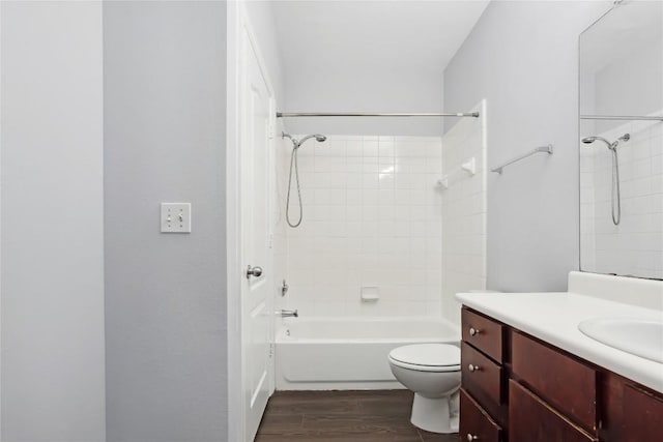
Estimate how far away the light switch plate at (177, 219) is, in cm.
164.3
